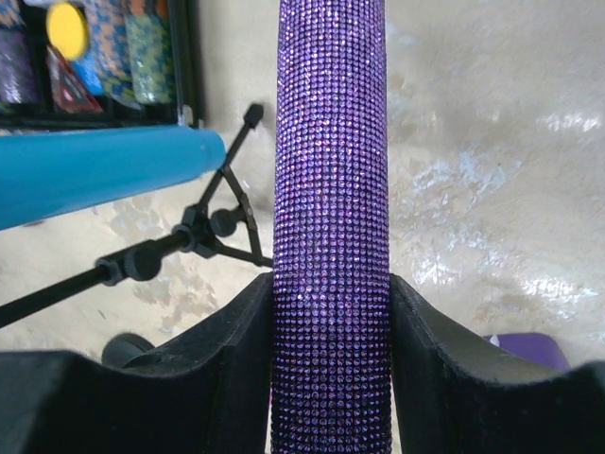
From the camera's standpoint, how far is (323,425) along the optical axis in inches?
4.22

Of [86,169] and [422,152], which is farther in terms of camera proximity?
[422,152]

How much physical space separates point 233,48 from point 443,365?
35.1 cm

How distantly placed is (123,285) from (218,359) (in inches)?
19.18

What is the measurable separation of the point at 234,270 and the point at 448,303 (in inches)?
8.46

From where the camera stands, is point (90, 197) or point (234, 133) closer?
point (90, 197)

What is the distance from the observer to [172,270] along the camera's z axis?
0.47 m

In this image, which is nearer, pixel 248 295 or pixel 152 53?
pixel 248 295

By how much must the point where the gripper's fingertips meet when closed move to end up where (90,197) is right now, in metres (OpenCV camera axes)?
(-0.098, -0.040, 0.030)

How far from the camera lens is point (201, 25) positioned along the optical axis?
1.212 ft

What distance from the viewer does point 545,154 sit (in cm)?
27.2

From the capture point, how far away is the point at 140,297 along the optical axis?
1.678 ft

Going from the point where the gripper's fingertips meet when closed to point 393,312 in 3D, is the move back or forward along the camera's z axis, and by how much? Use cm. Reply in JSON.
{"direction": "back", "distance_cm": 2.8}

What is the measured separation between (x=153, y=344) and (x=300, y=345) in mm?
466

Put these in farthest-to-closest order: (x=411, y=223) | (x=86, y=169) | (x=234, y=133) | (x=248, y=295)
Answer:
(x=234, y=133) > (x=411, y=223) > (x=86, y=169) > (x=248, y=295)

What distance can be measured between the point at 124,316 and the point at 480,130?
469mm

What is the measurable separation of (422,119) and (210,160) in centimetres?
16.3

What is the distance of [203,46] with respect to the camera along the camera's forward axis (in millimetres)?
374

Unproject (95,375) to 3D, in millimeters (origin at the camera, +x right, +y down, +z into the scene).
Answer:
(-17, 13, 36)

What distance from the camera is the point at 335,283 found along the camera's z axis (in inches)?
4.55

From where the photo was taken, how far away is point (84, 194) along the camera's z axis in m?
0.17

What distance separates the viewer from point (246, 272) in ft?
1.40

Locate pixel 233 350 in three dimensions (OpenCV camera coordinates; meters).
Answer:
(-0.014, 0.025, 0.085)

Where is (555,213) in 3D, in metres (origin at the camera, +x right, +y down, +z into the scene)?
(0.181, -0.010, 0.278)

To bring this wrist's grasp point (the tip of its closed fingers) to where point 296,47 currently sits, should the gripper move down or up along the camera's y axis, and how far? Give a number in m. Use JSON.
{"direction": "up", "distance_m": 0.087}

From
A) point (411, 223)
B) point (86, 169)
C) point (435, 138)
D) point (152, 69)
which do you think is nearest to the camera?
point (86, 169)

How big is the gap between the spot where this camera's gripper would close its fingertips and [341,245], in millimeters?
37
